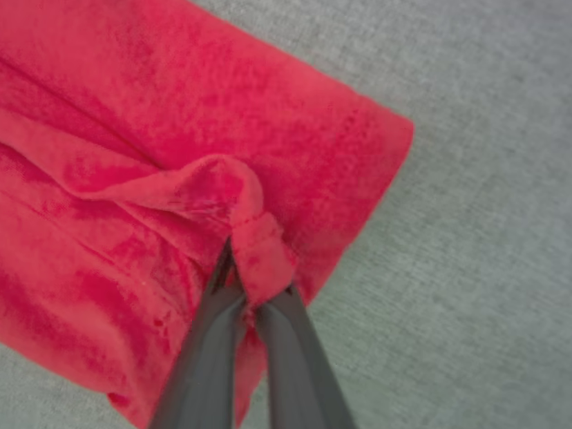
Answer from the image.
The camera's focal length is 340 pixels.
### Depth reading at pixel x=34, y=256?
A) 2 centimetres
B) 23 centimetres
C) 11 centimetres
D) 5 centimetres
C

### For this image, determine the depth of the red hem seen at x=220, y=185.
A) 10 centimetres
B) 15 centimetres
A

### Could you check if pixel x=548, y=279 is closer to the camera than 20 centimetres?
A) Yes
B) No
A

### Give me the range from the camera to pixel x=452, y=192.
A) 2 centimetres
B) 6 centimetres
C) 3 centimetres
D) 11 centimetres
D

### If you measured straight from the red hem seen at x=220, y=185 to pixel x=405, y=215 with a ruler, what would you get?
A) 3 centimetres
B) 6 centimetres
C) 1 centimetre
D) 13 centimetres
B

